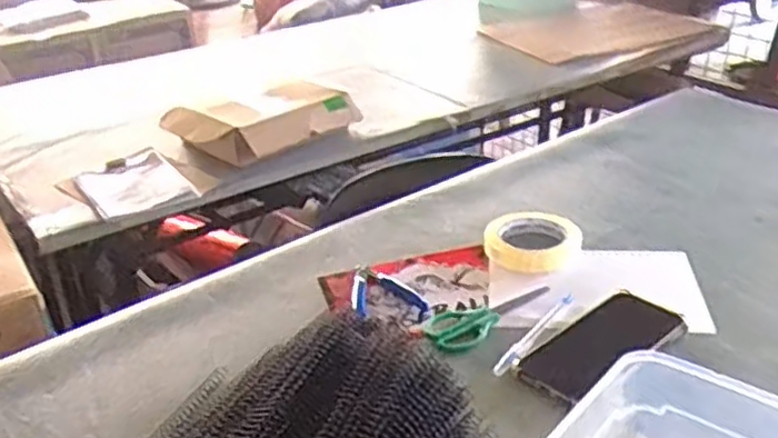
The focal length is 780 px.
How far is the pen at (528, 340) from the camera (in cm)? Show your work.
Edge pixels: (569, 294), (495, 375)
Real span across the line of sight ≈ 10.5 cm
Span in the image = sqrt((569 - 495)^2 + (375 - 294)^2) = 110 px
Depth = focal length * real span / span in the image = 780 * 10.5 / 110 = 74.5 cm
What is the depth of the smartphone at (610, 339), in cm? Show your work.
Edge pixels: (533, 386), (661, 307)
Real span across the line of sight ≈ 13.8 cm
Span in the image = sqrt((661 - 533)^2 + (386 - 307)^2) = 150 px
Depth = focal length * real span / span in the image = 780 * 13.8 / 150 = 71.8 cm
